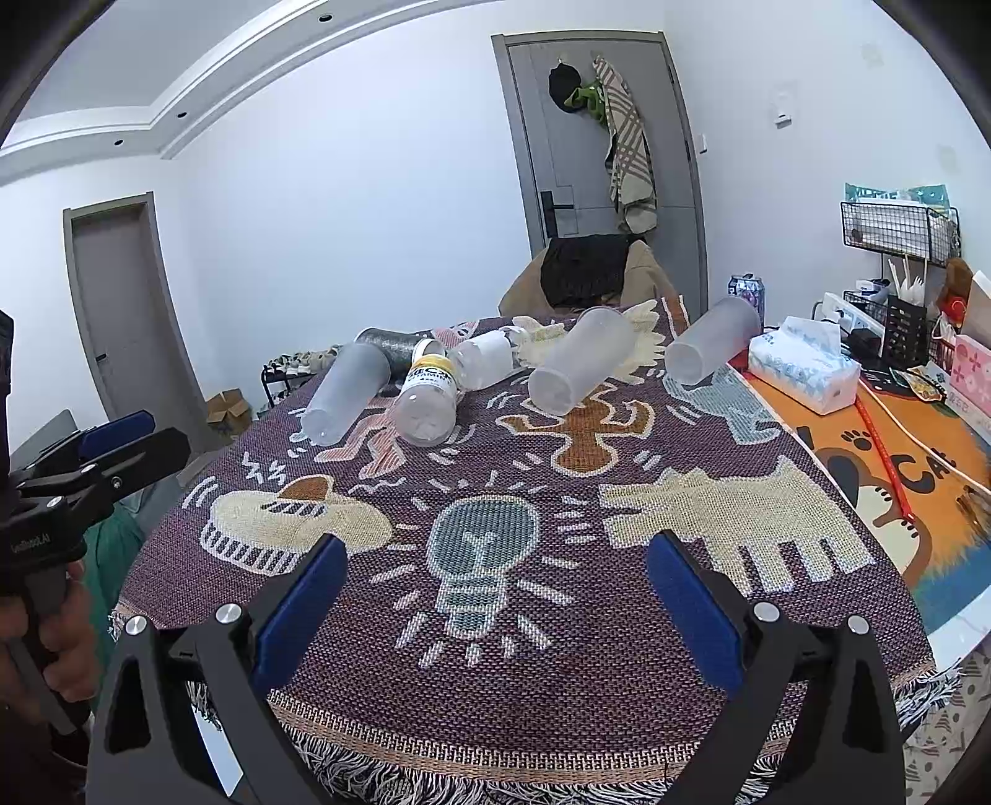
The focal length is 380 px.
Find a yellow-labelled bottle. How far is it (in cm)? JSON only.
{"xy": [428, 396], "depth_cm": 36.5}
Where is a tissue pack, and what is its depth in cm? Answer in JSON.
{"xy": [805, 366], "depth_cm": 31.8}
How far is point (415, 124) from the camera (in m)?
1.44
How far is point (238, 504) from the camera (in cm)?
32.5
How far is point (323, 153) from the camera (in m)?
1.52
